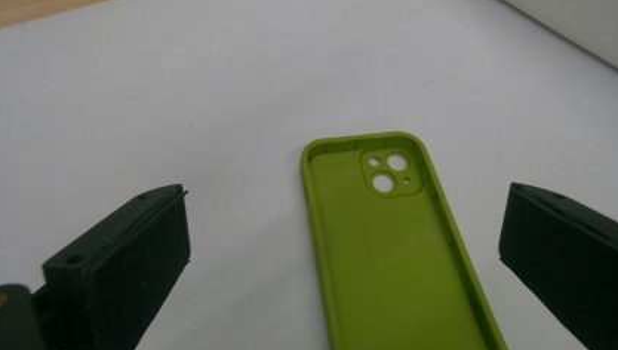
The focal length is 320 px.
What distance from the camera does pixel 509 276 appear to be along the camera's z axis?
0.166 m

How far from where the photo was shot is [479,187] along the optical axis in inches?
7.62

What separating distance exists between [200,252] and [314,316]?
66 mm

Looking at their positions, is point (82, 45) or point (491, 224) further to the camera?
point (82, 45)

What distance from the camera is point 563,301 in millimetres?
73

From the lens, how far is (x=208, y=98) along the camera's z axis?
221 mm

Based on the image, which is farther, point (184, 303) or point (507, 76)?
point (507, 76)

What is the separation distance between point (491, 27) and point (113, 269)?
0.327 m

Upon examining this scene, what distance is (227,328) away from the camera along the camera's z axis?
14.8 centimetres

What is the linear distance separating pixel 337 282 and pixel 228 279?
0.054 metres

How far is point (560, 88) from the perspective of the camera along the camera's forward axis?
0.242m

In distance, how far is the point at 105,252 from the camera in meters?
0.060

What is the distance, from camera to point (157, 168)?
19.1 centimetres

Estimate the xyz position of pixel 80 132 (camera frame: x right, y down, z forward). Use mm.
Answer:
(-144, -27, 202)

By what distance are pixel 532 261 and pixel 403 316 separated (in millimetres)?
86

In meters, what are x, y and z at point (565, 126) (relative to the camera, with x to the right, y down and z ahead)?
(0.179, -0.034, 0.221)

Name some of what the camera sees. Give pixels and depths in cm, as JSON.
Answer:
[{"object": "green phone case", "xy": [399, 242], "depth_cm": 17.2}]

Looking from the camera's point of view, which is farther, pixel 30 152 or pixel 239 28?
pixel 239 28
